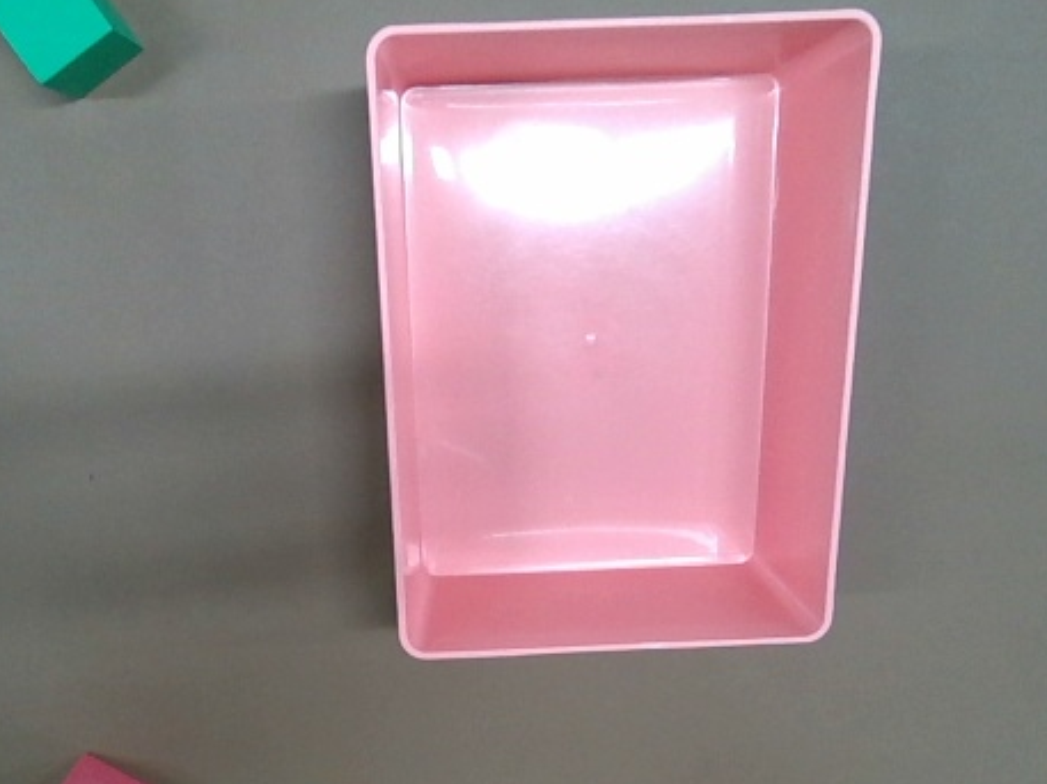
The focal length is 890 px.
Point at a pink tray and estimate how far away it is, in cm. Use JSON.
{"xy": [841, 331], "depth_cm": 45.7}
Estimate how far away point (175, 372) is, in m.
0.549
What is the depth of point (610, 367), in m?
0.551
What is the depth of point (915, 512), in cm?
58.2
